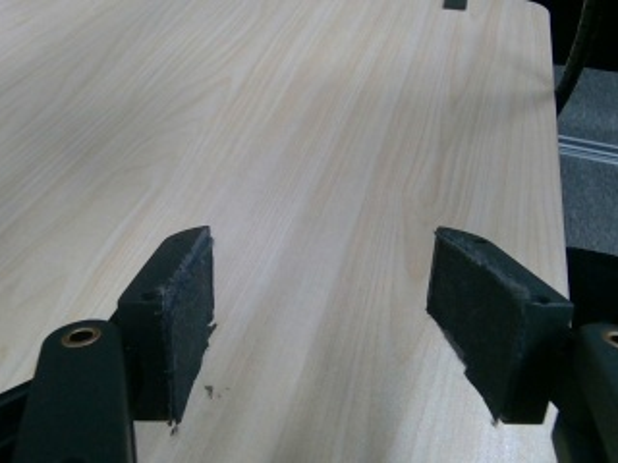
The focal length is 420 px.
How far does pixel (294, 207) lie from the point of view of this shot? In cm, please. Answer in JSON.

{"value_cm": 23.9}

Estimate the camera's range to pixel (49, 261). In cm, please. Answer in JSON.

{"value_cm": 21.2}

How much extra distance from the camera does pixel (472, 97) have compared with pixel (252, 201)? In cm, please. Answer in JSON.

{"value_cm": 7.1}

